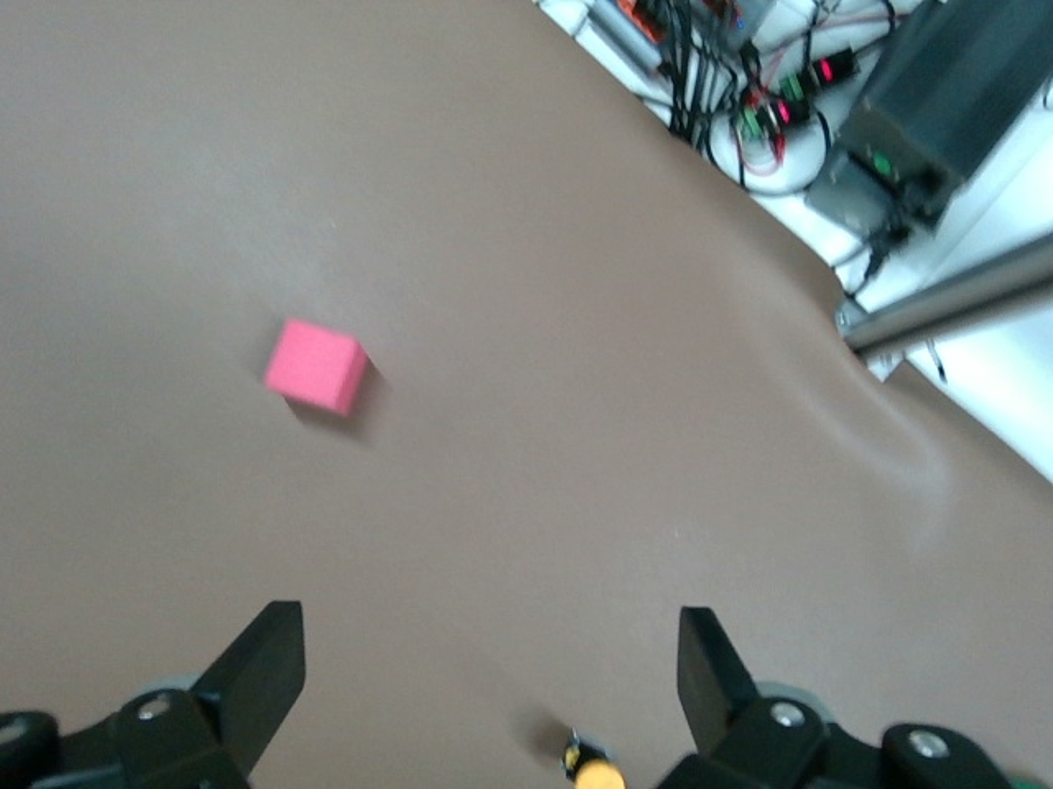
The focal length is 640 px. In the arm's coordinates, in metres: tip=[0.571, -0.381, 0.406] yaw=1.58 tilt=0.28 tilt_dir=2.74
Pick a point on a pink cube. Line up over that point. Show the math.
Pink cube: at (316, 369)
Going straight down, the gripper lands at: (469, 551)
Error right in the image ≈ -0.124 m
Error up in the image ≈ 0.150 m
Image right, in the arm's axes = (cos(yaw), sin(yaw)) = (cos(1.58), sin(1.58)) = (-0.009, 1.000)
Image up, in the arm's axes = (-sin(yaw), cos(yaw)) = (-1.000, -0.009)
Move = error right * image right + error up * image up = -0.124 * (-0.009, 1.000) + 0.150 * (-1.000, -0.009) = (-0.149, -0.125) m
Target = tip + move = (0.571, -0.381) + (-0.149, -0.125) = (0.422, -0.506) m
Length of the move = sqrt((-0.149)^2 + (-0.125)^2) = 0.194 m
Lined up before moving (within 0.02 m)? 0.194 >= 0.02, so no
